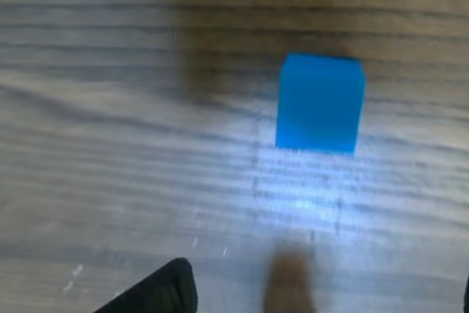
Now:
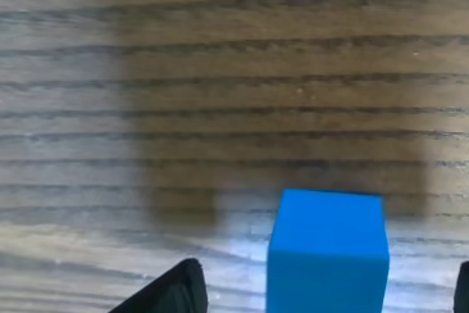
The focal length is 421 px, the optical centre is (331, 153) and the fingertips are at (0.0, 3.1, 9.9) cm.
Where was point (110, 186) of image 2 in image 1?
[158, 49]
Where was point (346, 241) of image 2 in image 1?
[335, 73]
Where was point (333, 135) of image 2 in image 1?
[326, 10]
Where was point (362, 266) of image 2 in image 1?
[346, 88]
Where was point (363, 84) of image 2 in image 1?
out of view
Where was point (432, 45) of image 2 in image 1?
out of view
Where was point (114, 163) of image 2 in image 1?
[163, 30]
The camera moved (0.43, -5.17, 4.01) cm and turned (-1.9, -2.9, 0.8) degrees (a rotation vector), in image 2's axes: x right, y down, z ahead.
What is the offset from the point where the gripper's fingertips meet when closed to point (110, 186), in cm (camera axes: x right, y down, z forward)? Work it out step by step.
Same point in image 1: (158, 49)
Lens distortion: small
With the camera's turn undone = (158, 49) rotated by (1.9, 2.9, -0.8) degrees = (180, 38)
Parallax in y = 38 - 186 = -148 px
Pixels from centre = 38 - 153 = -115 px
Depth = (focal length * move down - pixels from centre * move ahead) / parallax = (421 * (-5.17) - (-115) * 4.01) / (-148) = (-2176.57 - (-461.15)) / (-148) = -1715.42 / (-148) = 11.6 cm
Right of the camera = (x - centre x) * depth / focal length = (110 - 331) * 11.6 / 421 = -6.1 cm
Down from the camera = (y - centre y) * depth / focal length = (186 - 153) * 11.6 / 421 = 0.9 cm
From the fingertips = (right, down, depth) - fingertips = (-6.1, 0.9, 11.6) - (0.0, 3.1, 9.9) = (-6.1, -2.2, 1.7) cm
Would closing now pinch that exact spot? no
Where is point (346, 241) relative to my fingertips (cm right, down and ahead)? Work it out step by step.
Same point in image 1: (335, 73)
Lens distortion: small
With the camera's turn undone = (335, 73) rotated by (1.9, 2.9, -0.8) degrees = (355, 58)
Parallax in y = 58 - 241 = -183 px
Pixels from centre = 58 - 153 = -95 px
Depth = (focal length * move down - pixels from centre * move ahead) / parallax = (421 * (-5.17) - (-95) * 4.01) / (-183) = (-2176.57 - (-380.95)) / (-183) = -1795.62 / (-183) = 9.8 cm
Right of the camera = (x - centre x) * depth / focal length = (346 - 331) * 9.8 / 421 = 0.3 cm
Down from the camera = (y - centre y) * depth / focal length = (241 - 153) * 9.8 / 421 = 2.0 cm
From the fingertips = (right, down, depth) - fingertips = (0.3, 2.0, 9.8) - (0.0, 3.1, 9.9) = (0.3, -1.1, -0.1) cm
Would closing now pinch that exact spot? yes
